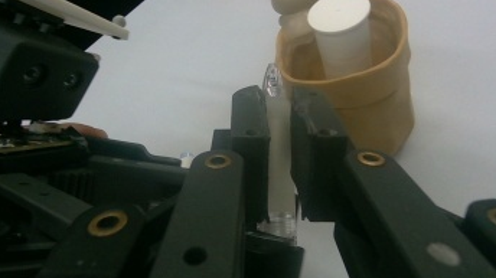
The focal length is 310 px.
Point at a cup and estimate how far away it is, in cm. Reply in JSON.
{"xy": [338, 18], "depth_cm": 13.3}
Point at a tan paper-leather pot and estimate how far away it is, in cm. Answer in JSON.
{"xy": [369, 94], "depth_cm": 14.2}
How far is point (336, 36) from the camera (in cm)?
13.2
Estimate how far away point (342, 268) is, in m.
0.156
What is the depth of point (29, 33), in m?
0.118
